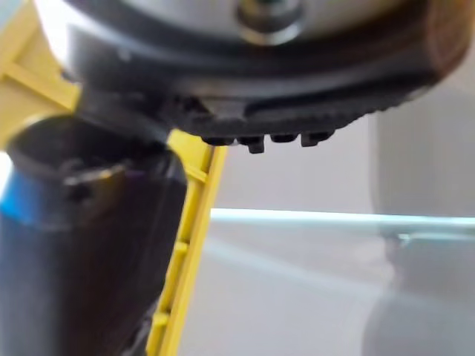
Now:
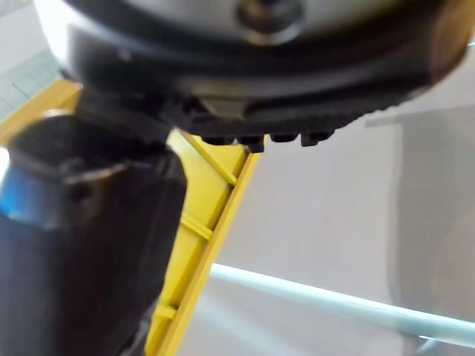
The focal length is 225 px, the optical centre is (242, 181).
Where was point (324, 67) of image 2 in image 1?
on the gripper
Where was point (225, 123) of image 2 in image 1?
on the gripper
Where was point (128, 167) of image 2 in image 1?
on the gripper
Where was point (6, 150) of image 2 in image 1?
on the gripper
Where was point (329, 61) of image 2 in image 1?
on the gripper
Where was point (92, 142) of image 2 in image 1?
on the gripper
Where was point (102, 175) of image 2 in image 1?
on the gripper
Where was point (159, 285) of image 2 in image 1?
on the gripper
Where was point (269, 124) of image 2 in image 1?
on the gripper
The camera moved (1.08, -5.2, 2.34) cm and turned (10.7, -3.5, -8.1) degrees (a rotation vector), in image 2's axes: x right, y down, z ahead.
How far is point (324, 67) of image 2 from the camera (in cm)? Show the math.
Same point in image 1: it moves with the camera, so can't triangulate
Estimated depth ≈ 5.0 cm
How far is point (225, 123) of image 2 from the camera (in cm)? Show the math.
Same point in image 1: it moves with the camera, so can't triangulate
Estimated depth ≈ 7.0 cm
